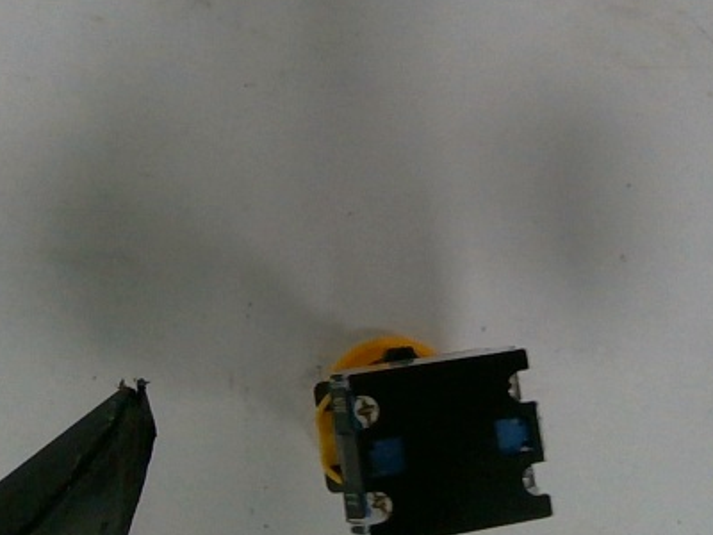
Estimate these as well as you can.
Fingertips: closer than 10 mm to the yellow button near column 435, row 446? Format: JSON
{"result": false}

